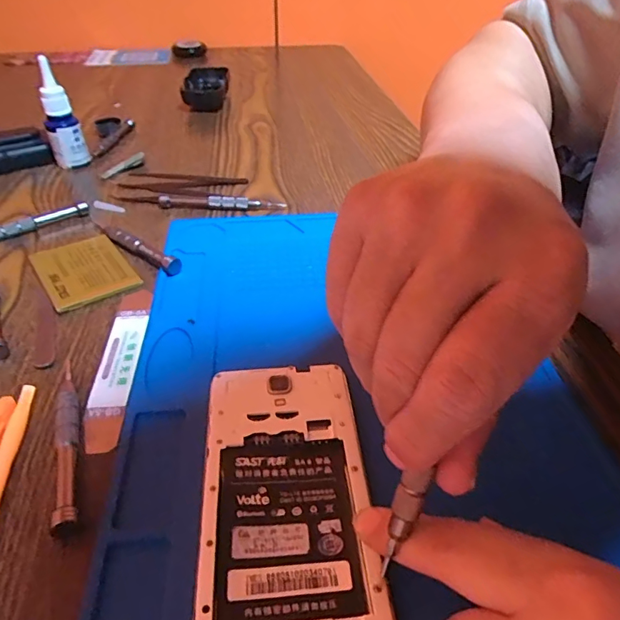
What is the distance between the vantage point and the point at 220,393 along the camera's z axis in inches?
9.63

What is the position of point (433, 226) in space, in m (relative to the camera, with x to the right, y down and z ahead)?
(0.036, -0.024, 0.143)

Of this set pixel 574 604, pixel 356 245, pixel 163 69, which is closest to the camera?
pixel 574 604

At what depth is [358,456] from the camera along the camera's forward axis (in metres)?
0.22

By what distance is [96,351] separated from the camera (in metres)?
0.28

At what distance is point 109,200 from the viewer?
426 millimetres

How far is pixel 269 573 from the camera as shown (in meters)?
0.18

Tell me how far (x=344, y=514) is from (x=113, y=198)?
34.1 cm

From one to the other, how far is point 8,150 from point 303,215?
0.30 meters

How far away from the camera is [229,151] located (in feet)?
1.68

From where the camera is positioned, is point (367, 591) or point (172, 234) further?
point (172, 234)

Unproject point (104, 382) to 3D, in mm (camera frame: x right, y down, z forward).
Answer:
(-109, 39, 259)

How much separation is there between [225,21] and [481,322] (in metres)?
1.06

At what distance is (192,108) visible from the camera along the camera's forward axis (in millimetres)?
610

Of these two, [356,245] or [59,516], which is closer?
[356,245]

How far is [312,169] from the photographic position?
1.564ft

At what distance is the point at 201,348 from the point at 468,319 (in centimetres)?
18.4

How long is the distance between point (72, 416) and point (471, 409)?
193mm

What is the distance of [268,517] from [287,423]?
0.04 metres

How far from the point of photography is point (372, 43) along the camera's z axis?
3.392 feet

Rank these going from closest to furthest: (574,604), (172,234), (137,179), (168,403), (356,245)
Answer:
(574,604) → (356,245) → (168,403) → (172,234) → (137,179)

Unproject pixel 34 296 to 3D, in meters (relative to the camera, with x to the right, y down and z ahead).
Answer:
(-0.183, -0.009, 0.323)

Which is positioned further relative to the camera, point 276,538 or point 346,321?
point 276,538
